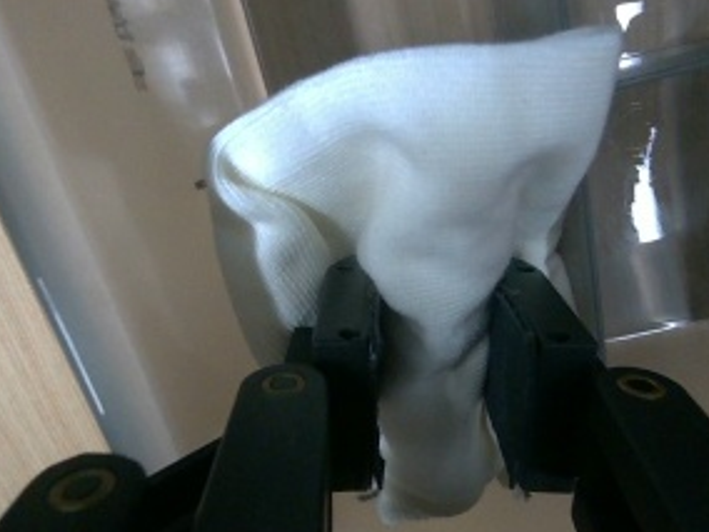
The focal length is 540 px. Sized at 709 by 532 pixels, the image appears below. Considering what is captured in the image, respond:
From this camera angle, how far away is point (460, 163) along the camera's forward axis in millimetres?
84

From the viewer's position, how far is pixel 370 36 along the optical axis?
12.3 cm

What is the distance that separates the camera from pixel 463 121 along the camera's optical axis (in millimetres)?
82

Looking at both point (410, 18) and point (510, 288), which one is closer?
point (510, 288)

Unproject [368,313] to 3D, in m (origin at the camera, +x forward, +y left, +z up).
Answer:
(0.086, -0.002, -0.008)

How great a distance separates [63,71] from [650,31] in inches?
5.27

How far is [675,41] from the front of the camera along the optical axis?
118 mm

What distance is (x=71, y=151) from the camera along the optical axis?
5.36 inches

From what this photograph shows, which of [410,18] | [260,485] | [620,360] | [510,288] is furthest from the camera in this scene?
[620,360]

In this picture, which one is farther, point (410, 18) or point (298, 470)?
point (410, 18)

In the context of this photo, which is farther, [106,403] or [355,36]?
[106,403]

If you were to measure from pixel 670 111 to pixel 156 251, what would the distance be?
131 millimetres

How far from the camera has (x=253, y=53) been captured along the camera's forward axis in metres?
0.12

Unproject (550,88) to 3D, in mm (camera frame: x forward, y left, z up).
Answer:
(79, -29, 26)

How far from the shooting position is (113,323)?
0.15 meters

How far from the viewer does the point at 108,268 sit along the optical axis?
0.15m

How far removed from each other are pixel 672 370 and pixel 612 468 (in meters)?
0.10

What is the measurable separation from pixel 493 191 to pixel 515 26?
0.182ft

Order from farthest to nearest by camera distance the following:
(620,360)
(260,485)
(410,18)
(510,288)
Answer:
(620,360) → (410,18) → (510,288) → (260,485)

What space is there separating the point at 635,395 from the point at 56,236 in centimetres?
13.9

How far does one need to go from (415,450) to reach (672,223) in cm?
8.6

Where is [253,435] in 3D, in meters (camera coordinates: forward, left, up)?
(0.063, 0.012, -0.020)

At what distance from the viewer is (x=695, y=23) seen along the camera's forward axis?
0.12m
